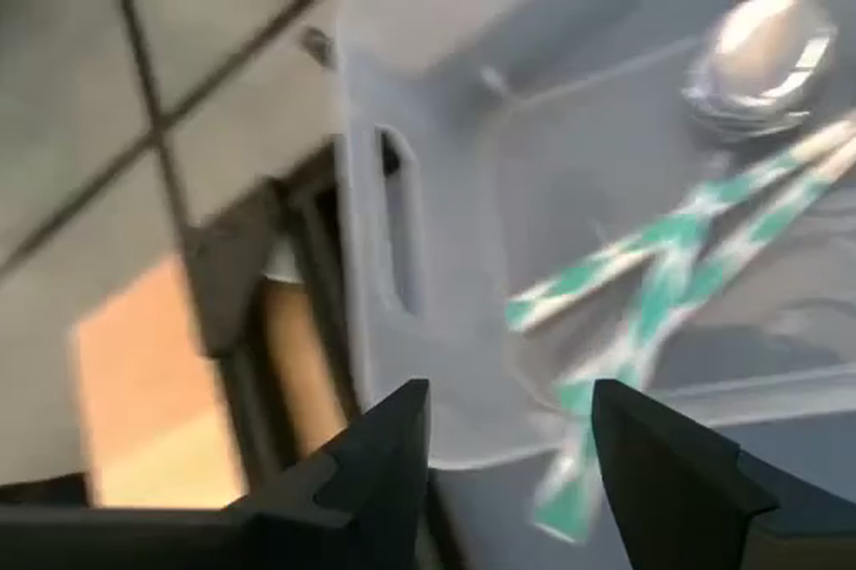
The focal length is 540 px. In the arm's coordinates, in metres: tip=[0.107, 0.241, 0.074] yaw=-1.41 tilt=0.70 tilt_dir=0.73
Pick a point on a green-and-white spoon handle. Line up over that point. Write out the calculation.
Green-and-white spoon handle: pixel (564, 485)
Spot straight below the gripper: (591, 410)
Error right in the picture ≈ -0.011 m
Error up in the picture ≈ -0.025 m
Picture right, in the arm's axes = (cos(yaw), sin(yaw)) = (cos(-1.41), sin(-1.41)) = (0.160, -0.987)
Picture up, in the arm's axes = (-sin(yaw), cos(yaw)) = (0.987, 0.160)
Move = error right × picture right + error up × picture up = -0.011 × (0.160, -0.987) + (-0.025) × (0.987, 0.160) = (-0.026, 0.007) m
Target = tip + move = (0.107, 0.241) + (-0.026, 0.007) = (0.081, 0.248) m
Distance to move = √((-0.026)² + 0.007²) = 0.027 m
Lined up before the move (within 0.02 m)? 0.027 ≥ 0.02, so no
